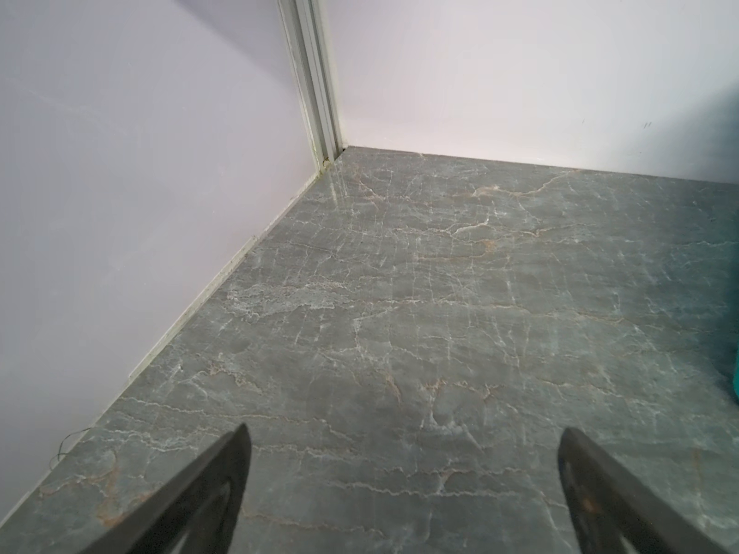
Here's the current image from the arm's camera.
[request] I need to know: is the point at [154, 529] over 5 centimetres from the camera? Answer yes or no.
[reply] Yes.
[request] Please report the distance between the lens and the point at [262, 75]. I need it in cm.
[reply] 34.9 centimetres from the camera.
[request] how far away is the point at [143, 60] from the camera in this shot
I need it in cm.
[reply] I'd estimate 24.4 centimetres.
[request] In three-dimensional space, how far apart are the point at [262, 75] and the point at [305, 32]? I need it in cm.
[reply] About 9.0 centimetres apart.
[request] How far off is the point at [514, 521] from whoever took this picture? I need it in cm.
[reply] 15.0 centimetres from the camera.
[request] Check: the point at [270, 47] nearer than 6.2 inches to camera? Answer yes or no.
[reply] No.
